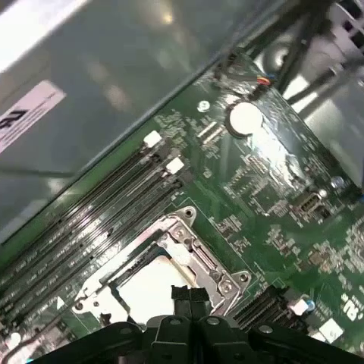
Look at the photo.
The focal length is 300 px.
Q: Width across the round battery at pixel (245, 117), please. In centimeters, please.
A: 2.3 cm
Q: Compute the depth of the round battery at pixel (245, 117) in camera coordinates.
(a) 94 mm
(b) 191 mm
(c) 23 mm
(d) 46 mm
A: (b) 191 mm
